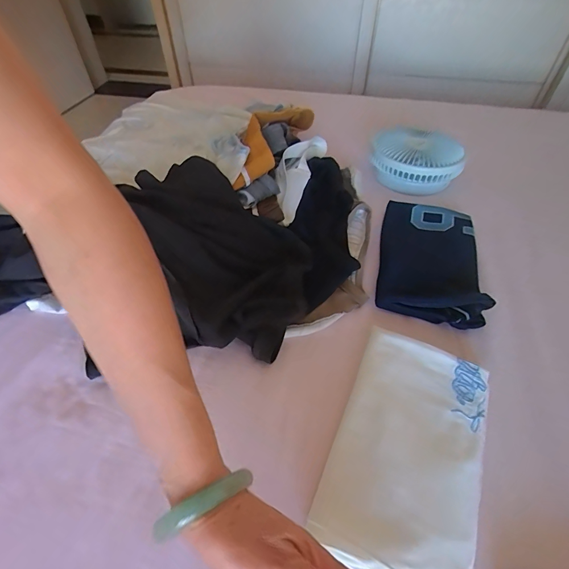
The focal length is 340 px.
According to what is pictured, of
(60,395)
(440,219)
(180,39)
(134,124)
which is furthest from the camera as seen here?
(180,39)

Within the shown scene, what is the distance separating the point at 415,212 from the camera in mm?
605

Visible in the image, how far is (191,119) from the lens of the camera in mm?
843

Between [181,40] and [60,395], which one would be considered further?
[181,40]

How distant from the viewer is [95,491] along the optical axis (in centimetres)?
34.6

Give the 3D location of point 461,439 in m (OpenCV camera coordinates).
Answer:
(0.185, 0.162, 0.359)

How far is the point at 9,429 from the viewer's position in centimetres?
38.1

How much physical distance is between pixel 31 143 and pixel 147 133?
657mm

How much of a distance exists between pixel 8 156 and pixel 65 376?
1.045ft

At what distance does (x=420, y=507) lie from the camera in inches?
12.15

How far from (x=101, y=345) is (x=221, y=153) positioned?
17.64 inches

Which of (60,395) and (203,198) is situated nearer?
(60,395)

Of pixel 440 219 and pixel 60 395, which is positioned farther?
pixel 440 219

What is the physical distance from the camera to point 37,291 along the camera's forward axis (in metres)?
0.479

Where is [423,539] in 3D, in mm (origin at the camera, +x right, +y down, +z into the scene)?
(118, 217, 292)

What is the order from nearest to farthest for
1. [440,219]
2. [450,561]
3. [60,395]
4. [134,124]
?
[450,561] → [60,395] → [440,219] → [134,124]

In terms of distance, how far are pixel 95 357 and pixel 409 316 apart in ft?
1.294

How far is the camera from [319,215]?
0.584 metres

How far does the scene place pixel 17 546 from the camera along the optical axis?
1.040 feet

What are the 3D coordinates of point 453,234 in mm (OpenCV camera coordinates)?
(283, -83, 574)

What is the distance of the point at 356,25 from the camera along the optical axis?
1.210m

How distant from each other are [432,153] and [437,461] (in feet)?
1.812

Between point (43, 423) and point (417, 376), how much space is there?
434 mm
